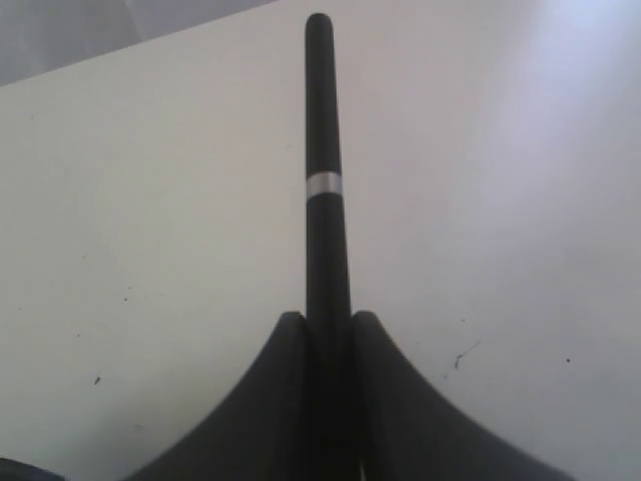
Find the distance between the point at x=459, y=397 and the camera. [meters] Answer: around 0.171 meters
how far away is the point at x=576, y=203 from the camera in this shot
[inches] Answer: around 8.8 inches
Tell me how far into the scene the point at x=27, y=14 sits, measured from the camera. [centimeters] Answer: around 33.2 centimeters
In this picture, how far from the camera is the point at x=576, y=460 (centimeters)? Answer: around 15.7 centimeters
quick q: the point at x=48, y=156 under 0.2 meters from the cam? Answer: no
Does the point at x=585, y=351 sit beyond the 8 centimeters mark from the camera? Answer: yes
